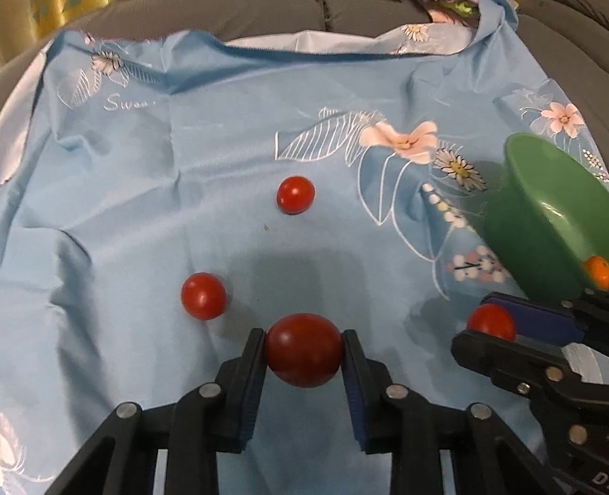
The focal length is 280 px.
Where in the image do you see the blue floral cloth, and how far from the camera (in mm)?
(167, 195), 198 mm

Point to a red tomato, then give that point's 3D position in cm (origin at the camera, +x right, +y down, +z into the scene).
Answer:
[303,355], at (0.0, 3.9, 9.8)

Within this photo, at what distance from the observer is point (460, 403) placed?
0.129 metres

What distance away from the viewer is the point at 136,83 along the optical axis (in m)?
0.331

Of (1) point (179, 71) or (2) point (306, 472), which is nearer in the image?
(2) point (306, 472)

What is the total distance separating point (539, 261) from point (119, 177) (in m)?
0.312

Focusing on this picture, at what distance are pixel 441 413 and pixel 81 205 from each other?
277 mm

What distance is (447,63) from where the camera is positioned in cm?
43.6

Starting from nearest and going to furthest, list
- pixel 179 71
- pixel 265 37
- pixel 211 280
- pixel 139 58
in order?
1. pixel 211 280
2. pixel 139 58
3. pixel 179 71
4. pixel 265 37

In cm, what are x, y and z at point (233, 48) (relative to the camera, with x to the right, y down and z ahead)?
(-11.4, -32.2, 36.1)

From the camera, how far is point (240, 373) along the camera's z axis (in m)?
0.084

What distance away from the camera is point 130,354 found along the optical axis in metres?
0.144

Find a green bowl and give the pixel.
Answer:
[550, 209]

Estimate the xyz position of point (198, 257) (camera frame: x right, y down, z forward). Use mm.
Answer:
(-75, 6, 191)

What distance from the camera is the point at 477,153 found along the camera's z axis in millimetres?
298

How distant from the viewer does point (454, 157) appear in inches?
11.10

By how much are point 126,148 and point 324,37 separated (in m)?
0.397

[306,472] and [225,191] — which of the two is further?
[225,191]

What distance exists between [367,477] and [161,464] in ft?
0.347

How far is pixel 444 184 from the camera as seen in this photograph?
0.248m
